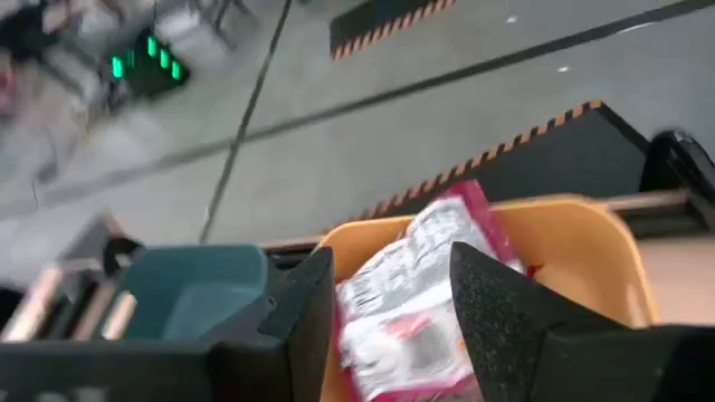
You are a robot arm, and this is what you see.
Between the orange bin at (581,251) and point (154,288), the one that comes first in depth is the orange bin at (581,251).
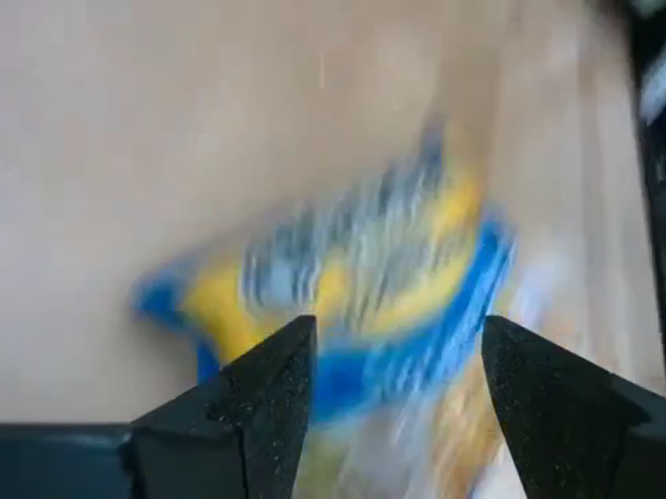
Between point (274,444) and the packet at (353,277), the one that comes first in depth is point (274,444).
